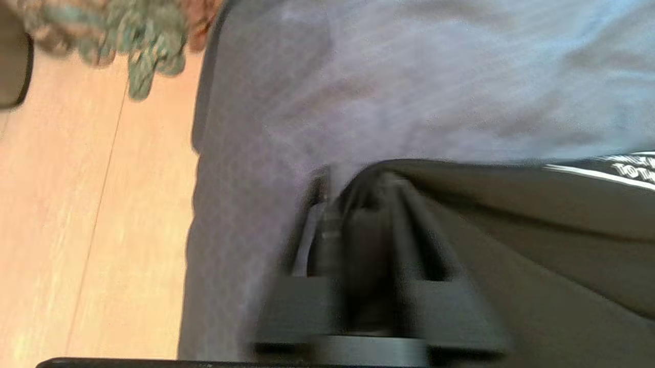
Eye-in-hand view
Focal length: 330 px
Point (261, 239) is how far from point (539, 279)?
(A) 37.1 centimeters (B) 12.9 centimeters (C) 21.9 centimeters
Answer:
(B) 12.9 centimeters
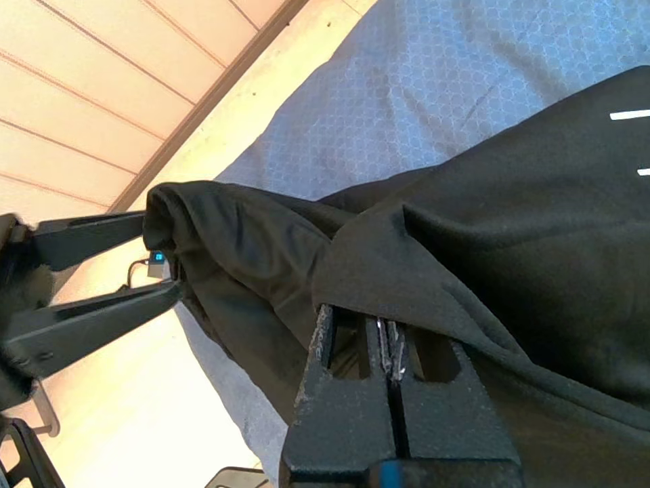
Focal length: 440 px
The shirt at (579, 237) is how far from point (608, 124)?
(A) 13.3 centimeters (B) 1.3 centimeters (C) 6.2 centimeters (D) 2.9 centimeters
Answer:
(C) 6.2 centimeters
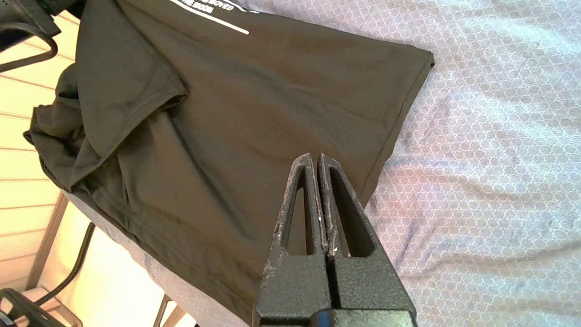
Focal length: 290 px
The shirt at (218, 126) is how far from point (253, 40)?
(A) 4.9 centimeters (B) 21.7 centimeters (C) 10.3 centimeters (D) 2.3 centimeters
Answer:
(C) 10.3 centimeters
